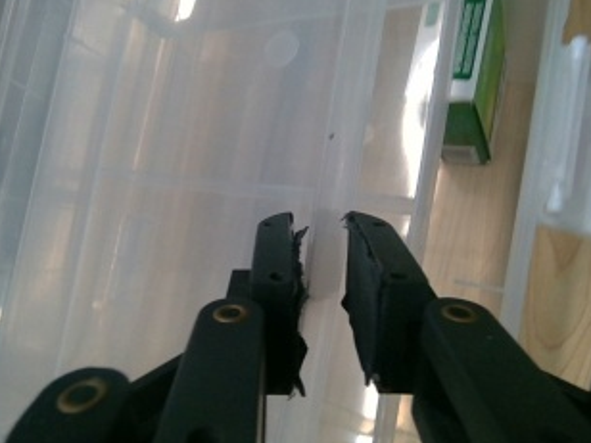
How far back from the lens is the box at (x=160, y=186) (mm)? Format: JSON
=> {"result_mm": 214}
